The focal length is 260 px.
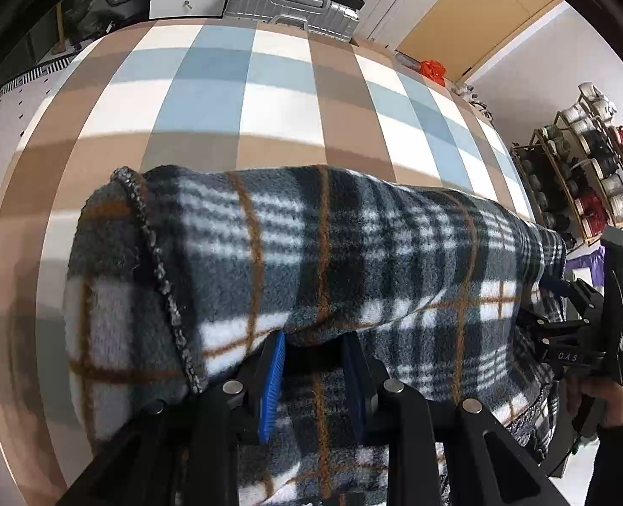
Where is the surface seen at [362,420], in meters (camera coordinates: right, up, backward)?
(0.016, -0.051, -0.067)

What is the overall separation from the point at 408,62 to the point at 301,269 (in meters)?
1.774

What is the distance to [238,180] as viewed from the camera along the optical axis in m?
0.106

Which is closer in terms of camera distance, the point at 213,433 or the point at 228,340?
the point at 213,433

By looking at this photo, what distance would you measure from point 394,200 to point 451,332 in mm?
88

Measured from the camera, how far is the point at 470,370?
0.142 meters

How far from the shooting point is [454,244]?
0.448 feet

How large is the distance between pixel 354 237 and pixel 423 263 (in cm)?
4.0

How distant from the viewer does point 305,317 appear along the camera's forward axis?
0.364 ft

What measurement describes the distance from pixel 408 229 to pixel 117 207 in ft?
0.431

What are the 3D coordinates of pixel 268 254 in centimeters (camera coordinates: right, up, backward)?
(-1.6, -0.1, -9.8)

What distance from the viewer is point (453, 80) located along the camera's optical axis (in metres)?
1.455

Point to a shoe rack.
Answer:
(587, 164)

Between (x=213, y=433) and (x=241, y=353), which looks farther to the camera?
(x=241, y=353)

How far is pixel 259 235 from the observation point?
9.8 cm

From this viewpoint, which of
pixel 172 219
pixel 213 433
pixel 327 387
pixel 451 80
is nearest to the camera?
pixel 213 433

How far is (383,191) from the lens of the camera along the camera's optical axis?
132mm

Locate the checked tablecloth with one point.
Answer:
(243, 93)

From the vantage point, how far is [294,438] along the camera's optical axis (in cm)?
9.9
